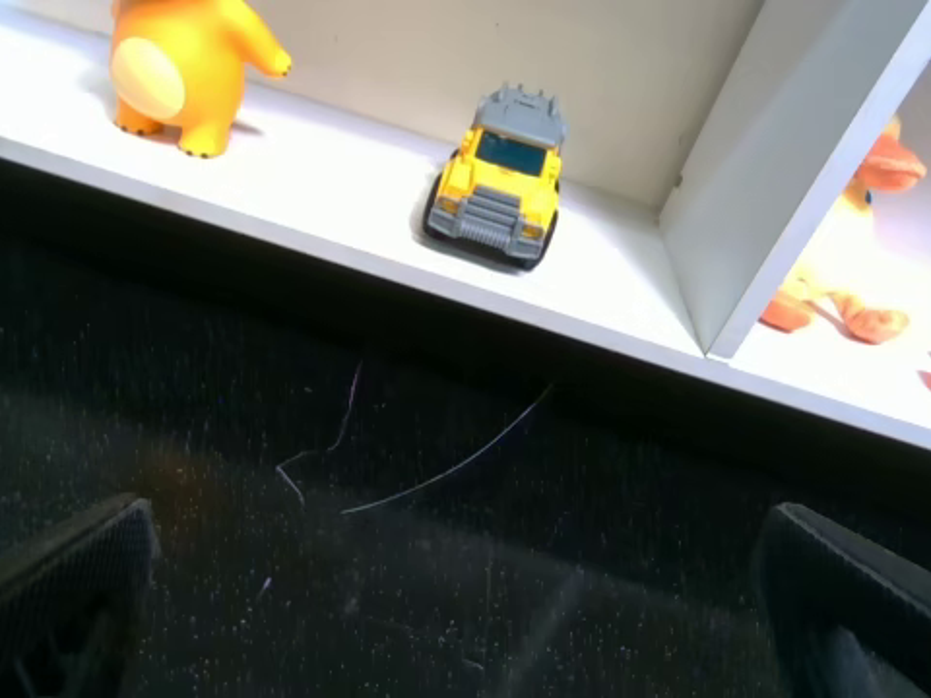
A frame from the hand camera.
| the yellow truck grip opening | 0.053 m. |
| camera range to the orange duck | 0.336 m. |
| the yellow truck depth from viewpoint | 0.293 m. |
